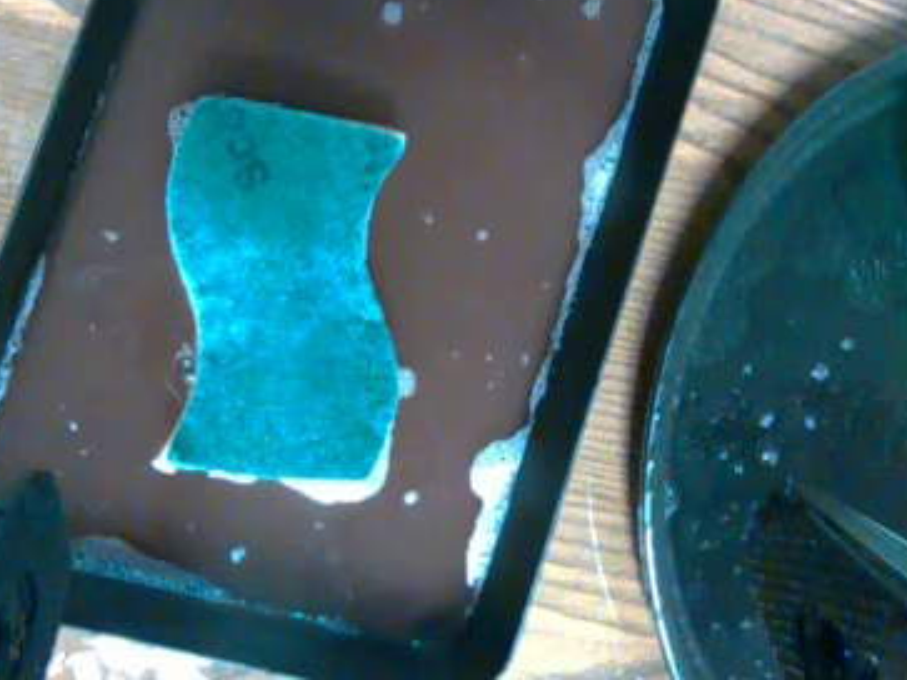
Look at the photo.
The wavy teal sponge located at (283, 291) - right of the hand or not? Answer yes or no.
no
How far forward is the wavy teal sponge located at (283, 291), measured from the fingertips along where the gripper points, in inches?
about 5.8 in
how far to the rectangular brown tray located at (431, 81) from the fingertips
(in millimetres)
about 211 mm
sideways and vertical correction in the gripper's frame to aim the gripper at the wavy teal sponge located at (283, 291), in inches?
1.5 in left, then 2.2 in down
